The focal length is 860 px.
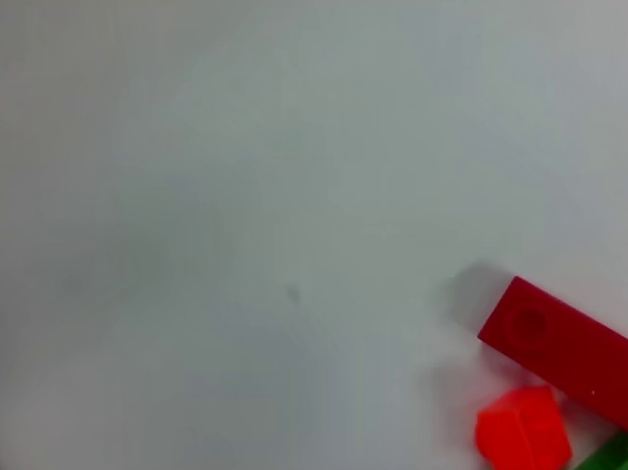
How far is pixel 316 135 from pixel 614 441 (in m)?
0.09

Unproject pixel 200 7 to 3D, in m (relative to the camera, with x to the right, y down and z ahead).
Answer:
(-0.025, -0.051, 0.192)

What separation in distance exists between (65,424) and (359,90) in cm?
10.2

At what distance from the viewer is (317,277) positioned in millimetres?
190

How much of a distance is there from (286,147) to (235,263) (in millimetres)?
28

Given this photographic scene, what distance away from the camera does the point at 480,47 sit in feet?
0.61

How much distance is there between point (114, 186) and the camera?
0.19m

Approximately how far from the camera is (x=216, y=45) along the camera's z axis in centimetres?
19.1

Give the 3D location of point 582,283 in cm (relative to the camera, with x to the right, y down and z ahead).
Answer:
(5.6, 1.0, 18.4)

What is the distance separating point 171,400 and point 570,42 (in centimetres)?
11.6

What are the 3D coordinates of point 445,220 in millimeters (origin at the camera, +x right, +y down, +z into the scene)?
(28, -3, 187)

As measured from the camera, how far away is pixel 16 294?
0.647 feet

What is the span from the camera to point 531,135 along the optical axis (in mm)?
184

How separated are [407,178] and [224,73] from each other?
0.05m

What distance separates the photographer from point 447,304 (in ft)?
0.61

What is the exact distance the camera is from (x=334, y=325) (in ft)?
0.62

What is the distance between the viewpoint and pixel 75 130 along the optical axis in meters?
0.20

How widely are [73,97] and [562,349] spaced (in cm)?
12.0
